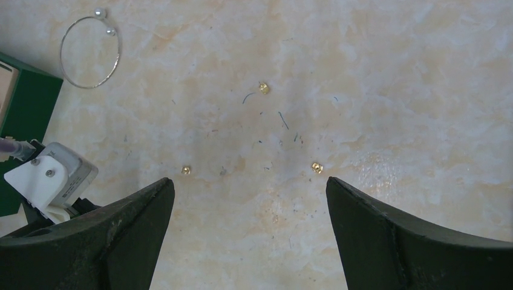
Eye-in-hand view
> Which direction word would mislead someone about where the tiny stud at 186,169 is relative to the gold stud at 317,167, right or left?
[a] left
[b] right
b
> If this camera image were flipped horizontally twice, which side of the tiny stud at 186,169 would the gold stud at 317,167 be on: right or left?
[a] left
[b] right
b
